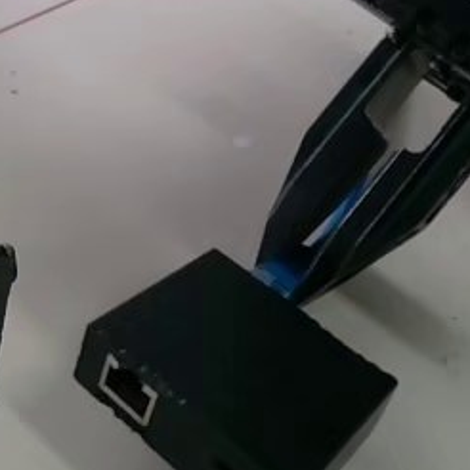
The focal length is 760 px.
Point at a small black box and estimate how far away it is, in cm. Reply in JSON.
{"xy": [213, 365], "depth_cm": 16.2}
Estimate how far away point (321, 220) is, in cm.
18.9
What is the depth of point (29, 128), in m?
0.243
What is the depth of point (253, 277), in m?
0.179
